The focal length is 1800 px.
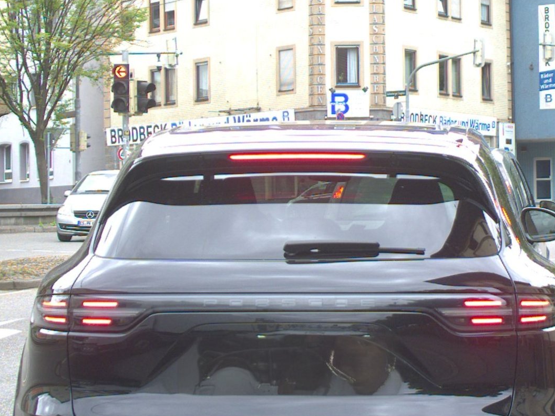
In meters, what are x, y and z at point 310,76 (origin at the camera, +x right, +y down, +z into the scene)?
(1.30, -5.09, 69.85)

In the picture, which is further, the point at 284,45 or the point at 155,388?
the point at 284,45

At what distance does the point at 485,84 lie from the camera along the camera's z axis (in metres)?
75.0

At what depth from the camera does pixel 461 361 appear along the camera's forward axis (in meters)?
5.59

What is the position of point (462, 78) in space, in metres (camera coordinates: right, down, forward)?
(7.58, -5.26, 73.50)

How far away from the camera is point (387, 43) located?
226 feet

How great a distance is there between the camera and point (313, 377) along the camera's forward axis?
5596mm

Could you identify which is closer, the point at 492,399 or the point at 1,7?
the point at 492,399

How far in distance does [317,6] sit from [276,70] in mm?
3518

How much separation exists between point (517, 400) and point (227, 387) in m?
0.90

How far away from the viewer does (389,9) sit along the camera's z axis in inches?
2713

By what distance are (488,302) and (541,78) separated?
73470 millimetres

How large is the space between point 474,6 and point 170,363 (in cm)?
6979

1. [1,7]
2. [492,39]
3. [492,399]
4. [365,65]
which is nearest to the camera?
[492,399]

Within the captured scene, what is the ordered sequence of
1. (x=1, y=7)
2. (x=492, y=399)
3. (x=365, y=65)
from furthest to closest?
(x=365, y=65)
(x=1, y=7)
(x=492, y=399)

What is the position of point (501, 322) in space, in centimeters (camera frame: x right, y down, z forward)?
(70, 36, 565)

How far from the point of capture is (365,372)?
18.4 feet

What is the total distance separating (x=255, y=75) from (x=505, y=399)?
222 ft

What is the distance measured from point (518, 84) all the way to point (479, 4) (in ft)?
15.3

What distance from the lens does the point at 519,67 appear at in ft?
255

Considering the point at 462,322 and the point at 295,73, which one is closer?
the point at 462,322

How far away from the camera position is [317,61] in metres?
69.6

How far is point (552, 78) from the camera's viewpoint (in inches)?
3066
